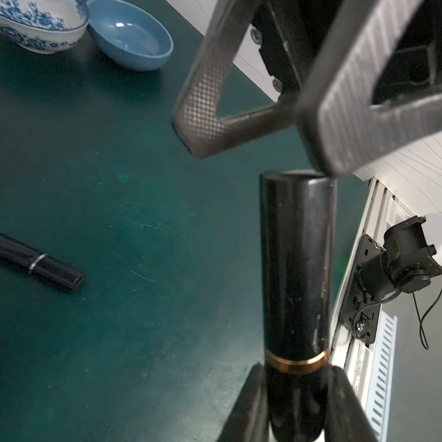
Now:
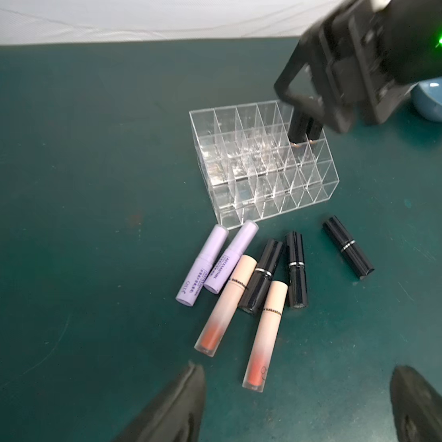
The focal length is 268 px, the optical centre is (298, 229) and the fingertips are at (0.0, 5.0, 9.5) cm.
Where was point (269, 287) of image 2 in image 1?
out of view
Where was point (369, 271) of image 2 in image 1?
[77, 281]
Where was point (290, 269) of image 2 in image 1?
out of view
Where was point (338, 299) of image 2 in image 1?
[45, 332]
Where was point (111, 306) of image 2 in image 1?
out of view
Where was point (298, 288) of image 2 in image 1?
out of view
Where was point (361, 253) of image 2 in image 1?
[60, 264]
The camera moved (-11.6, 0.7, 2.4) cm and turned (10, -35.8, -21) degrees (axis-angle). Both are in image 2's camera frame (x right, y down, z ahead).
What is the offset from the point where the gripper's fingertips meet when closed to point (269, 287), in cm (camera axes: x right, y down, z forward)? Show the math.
Match in image 1: out of view, so can't triangulate
Estimated depth ≈ 27.2 cm
Right of the camera ≈ -2.9 cm
Down from the camera ≈ 5.5 cm
From the fingertips = (right, down, depth) - fingertips = (-2.9, 5.5, 27.2) - (0.0, 5.0, 9.5) = (-2.9, 0.5, 17.7) cm
Between the fingers? no
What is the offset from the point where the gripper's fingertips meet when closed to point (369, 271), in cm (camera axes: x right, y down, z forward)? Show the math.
Match in image 1: (77, 281)
Lens distortion: small
Without the rotation = (77, 281) rotated by (-10, 35.8, 21) degrees = (266, 274)
Disparity in x = 266 - 369 = -103 px
Pixels from centre = 266 - 298 = -32 px
Depth = (focal length × move right - pixels from centre × move ahead) / disparity = (268 × (-11.6) - (-32) × 2.4) / (-103) = (-3108.8 - (-76.8)) / (-103) = -3032 / (-103) = 29.4 cm
Right of the camera ≈ 7.8 cm
Down from the camera ≈ 4.3 cm
From the fingertips = (right, down, depth) - fingertips = (7.8, 4.3, 29.4) - (0.0, 5.0, 9.5) = (7.8, -0.7, 19.9) cm
Between the fingers? no
